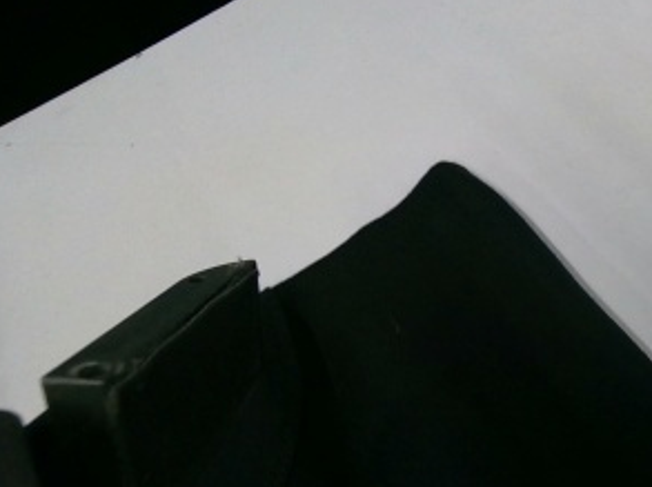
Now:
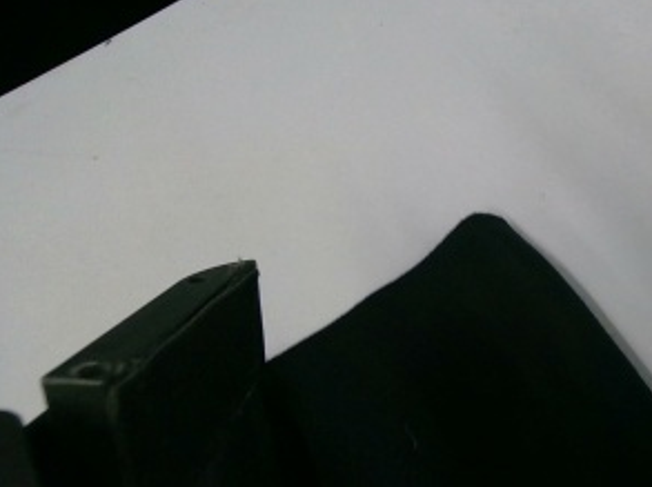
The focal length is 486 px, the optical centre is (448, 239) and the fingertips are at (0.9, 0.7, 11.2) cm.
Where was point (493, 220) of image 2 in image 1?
[457, 169]
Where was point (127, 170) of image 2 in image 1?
[159, 153]
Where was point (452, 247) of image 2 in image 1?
[426, 191]
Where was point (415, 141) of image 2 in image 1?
[394, 116]
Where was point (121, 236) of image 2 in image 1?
[155, 205]
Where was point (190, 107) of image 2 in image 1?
[210, 103]
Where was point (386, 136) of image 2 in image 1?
[371, 115]
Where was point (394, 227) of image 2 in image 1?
[378, 182]
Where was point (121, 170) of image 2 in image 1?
[153, 154]
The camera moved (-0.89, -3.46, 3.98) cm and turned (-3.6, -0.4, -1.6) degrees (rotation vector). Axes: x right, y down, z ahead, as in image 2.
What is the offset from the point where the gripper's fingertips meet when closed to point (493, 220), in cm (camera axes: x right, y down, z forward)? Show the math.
Same point in image 1: (457, 169)
Lens distortion: small
With the camera's turn undone = (457, 169) rotated by (3.6, 0.4, 1.6) degrees = (463, 138)
Shift in y = 138 - 220 = -82 px
Pixels from centre = 138 - 239 = -101 px
Depth = (focal length × move down - pixels from centre × move ahead) / shift = (486 × (-3.46) - (-101) × 3.98) / (-82) = (-1681.56 - (-401.98)) / (-82) = -1279.58 / (-82) = 15.6 cm
Right of the camera = (x - centre x) × depth / focal length = (493 - 448) × 15.6 / 486 = 1.4 cm
Down from the camera = (y - centre y) × depth / focal length = (220 - 239) × 15.6 / 486 = -0.6 cm
Offset = (right, down, depth) - fingertips = (1.4, -0.6, 15.6) - (0.9, 0.7, 11.2) = (0.5, -1.3, 4.4) cm
Between the fingers? no
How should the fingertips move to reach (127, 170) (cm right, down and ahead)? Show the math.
Same point in image 1: (159, 153)
Lens distortion: small
With the camera's turn undone = (159, 153) rotated by (3.6, 0.4, 1.6) degrees = (163, 113)
Shift in y = 113 - 170 = -57 px
Pixels from centre = 113 - 239 = -126 px
Depth = (focal length × move down - pixels from centre × move ahead) / shift = (486 × (-3.46) - (-126) × 3.98) / (-57) = (-1681.56 - (-501.48)) / (-57) = -1180.08 / (-57) = 20.7 cm
Right of the camera = (x - centre x) × depth / focal length = (127 - 448) × 20.7 / 486 = -13.7 cm
Down from the camera = (y - centre y) × depth / focal length = (170 - 239) × 20.7 / 486 = -2.9 cm
Offset = (right, down, depth) - fingertips = (-13.7, -2.9, 20.7) - (0.9, 0.7, 11.2) = (-14.6, -3.6, 9.5) cm
Between the fingers? no
